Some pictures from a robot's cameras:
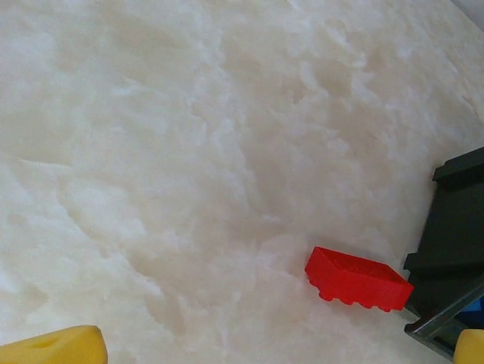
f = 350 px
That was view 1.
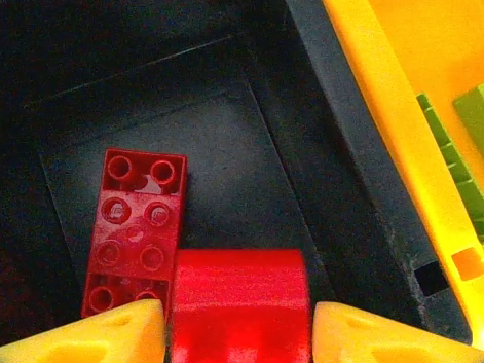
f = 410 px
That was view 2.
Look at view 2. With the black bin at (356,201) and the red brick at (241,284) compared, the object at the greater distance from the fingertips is the black bin.
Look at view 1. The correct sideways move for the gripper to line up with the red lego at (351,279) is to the right.
